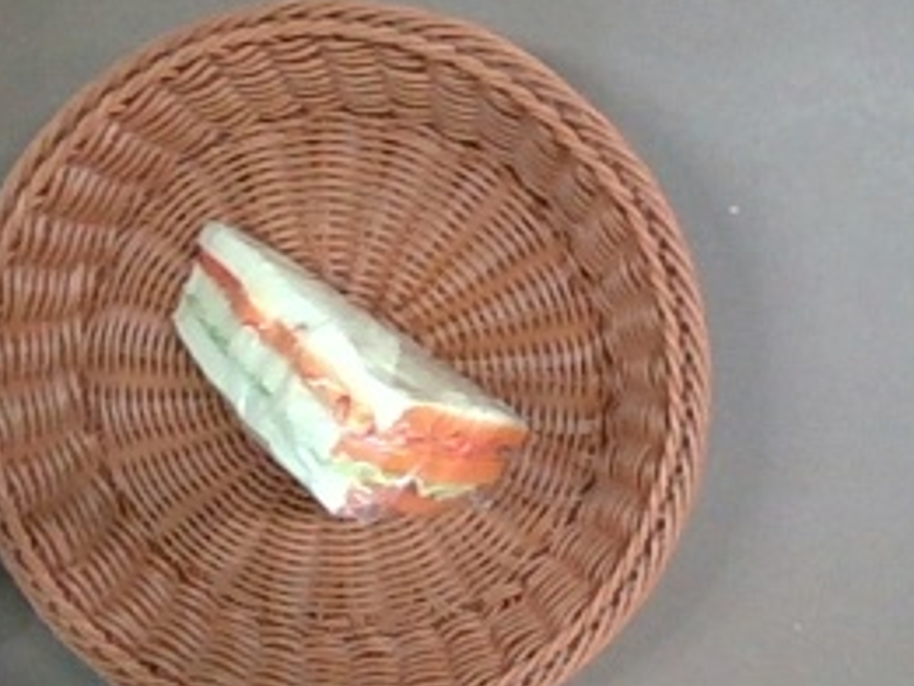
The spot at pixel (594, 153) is 5.9 cm above the work surface.
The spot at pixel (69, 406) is 2.1 cm above the work surface.
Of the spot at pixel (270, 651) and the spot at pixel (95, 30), the spot at pixel (95, 30) is lower.
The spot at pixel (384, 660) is 2.5 cm above the work surface.
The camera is 57.4 cm above the work surface.
